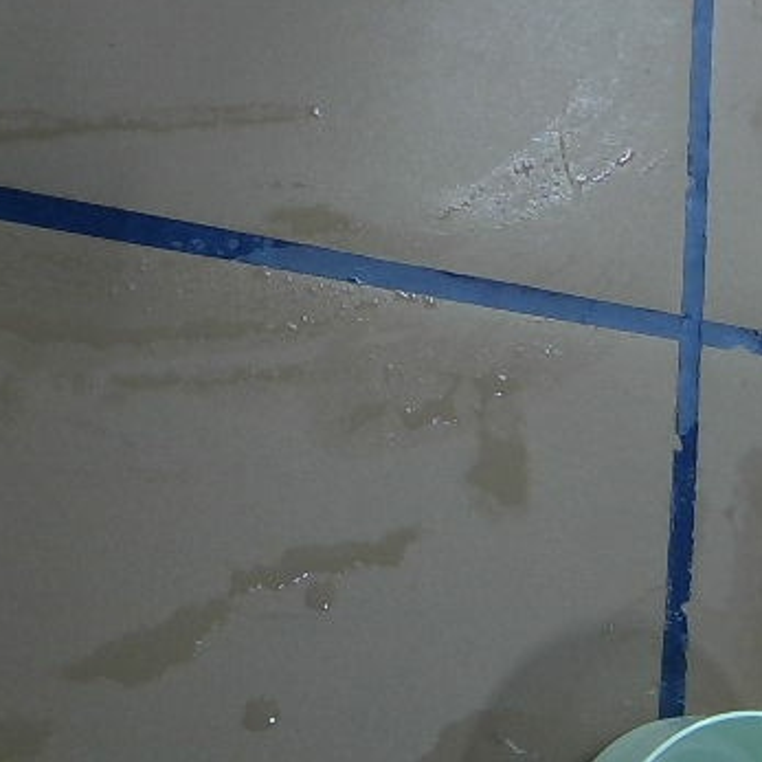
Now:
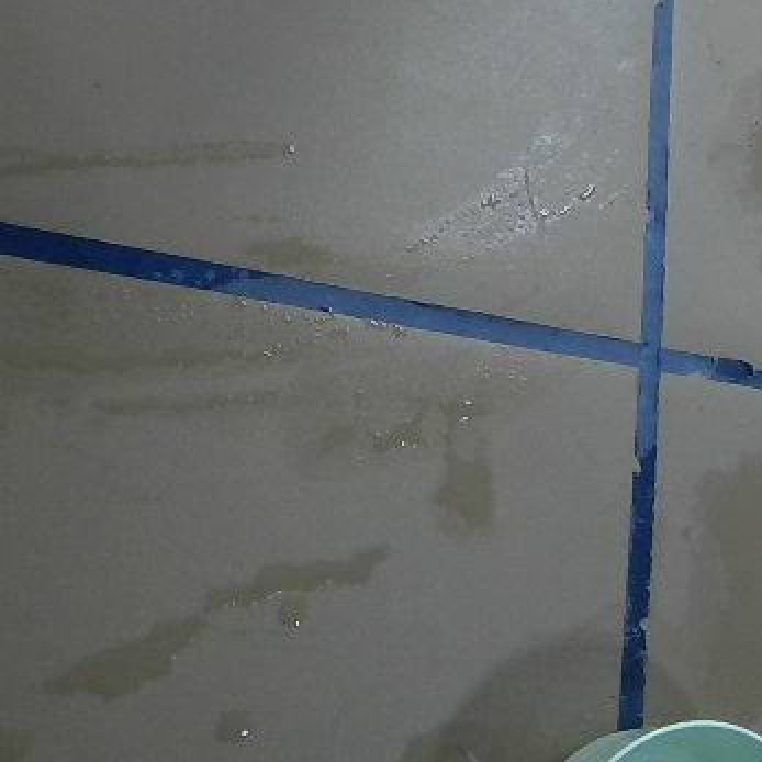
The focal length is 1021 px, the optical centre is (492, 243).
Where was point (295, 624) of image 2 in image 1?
[323, 608]
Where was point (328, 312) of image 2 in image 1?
[355, 283]
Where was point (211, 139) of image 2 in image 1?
[232, 101]
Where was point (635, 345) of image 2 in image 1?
[676, 318]
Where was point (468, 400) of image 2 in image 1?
[502, 375]
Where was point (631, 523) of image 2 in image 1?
[672, 503]
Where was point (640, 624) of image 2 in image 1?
[681, 608]
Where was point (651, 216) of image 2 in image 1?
[692, 182]
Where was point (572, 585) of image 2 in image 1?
[610, 567]
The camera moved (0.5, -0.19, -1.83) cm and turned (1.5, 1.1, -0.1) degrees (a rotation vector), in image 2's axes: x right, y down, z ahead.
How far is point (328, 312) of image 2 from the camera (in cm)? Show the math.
Match in image 1: (355, 283)
Lens distortion: small
Without the rotation = (355, 283) rotated by (-1.5, -1.1, 0.1) degrees = (335, 310)
Parallax in x = 335 - 328 = 7 px, too small to triangulate
Depth by eye ≈ 36.5 cm
